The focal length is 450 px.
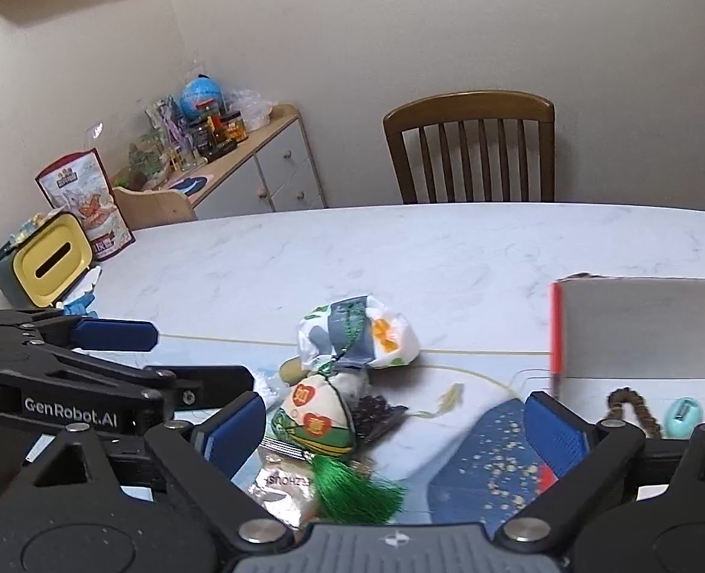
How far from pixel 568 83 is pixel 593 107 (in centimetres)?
10.2

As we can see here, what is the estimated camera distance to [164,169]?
107.9 centimetres

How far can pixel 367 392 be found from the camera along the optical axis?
0.386m

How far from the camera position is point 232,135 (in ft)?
3.847

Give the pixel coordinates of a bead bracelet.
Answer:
(636,409)

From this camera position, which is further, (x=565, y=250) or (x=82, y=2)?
(x=82, y=2)

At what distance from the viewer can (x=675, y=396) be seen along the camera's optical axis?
305 millimetres

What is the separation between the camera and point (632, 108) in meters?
1.009

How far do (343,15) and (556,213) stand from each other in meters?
0.897

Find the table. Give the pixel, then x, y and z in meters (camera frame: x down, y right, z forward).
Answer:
(459, 255), at (-0.039, 0.132, 0.552)

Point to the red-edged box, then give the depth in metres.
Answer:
(702, 334), 0.284 metres

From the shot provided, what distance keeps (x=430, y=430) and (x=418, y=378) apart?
0.202 ft

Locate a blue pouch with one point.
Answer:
(495, 466)

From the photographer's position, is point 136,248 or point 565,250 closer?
point 565,250

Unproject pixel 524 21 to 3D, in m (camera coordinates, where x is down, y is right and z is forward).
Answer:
(-0.699, 0.433, 0.974)

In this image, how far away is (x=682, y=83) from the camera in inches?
35.58

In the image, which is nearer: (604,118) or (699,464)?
(699,464)

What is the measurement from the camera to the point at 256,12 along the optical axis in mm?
1153

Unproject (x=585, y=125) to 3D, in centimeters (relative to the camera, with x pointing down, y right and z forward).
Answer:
(-45.7, 64.2, 108.8)

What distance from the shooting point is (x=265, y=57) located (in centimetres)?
123.9

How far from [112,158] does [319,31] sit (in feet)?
2.183
